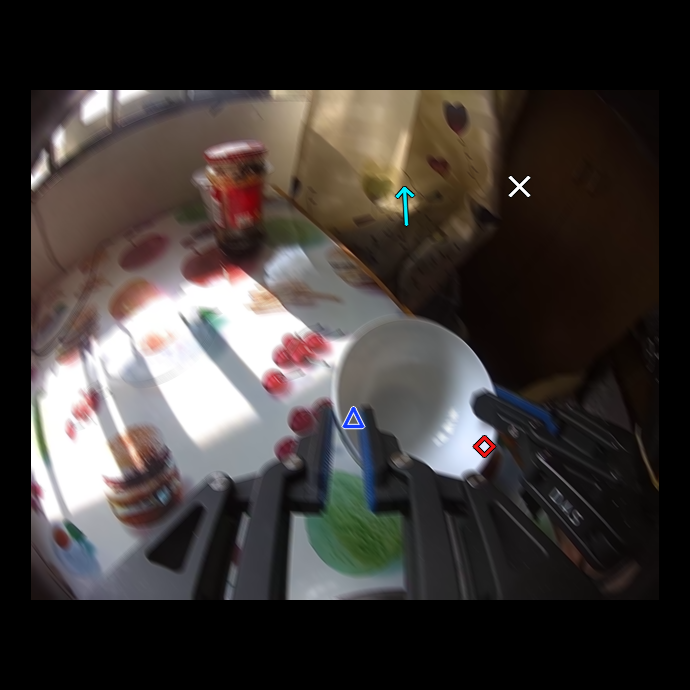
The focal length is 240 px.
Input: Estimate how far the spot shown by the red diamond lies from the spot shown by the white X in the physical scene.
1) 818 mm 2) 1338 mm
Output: 1) 818 mm
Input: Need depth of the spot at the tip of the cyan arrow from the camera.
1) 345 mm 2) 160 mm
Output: 1) 345 mm
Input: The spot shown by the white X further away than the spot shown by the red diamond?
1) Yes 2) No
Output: 1) Yes
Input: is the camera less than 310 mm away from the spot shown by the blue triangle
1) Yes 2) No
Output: 1) Yes
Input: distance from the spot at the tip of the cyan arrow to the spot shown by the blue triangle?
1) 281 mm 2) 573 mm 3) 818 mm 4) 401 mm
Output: 4) 401 mm
